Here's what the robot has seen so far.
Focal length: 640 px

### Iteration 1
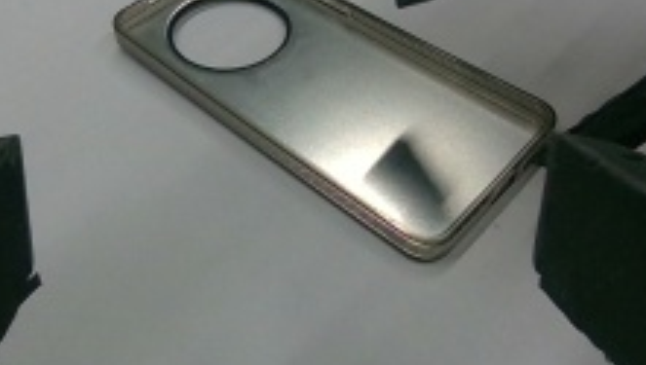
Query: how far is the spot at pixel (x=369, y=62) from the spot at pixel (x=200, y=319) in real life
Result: 129 mm

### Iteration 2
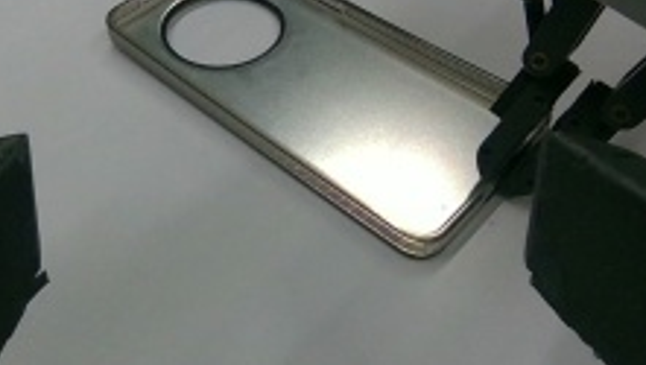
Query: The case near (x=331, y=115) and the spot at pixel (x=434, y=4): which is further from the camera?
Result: The spot at pixel (x=434, y=4)
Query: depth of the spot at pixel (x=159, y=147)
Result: 228 mm
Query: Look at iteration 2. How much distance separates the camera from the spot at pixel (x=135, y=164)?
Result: 222 mm
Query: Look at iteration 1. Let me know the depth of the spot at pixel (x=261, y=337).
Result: 185 mm
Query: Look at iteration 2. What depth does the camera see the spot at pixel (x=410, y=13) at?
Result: 282 mm
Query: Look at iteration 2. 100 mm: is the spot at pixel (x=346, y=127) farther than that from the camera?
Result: Yes
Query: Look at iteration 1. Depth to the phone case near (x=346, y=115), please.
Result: 242 mm
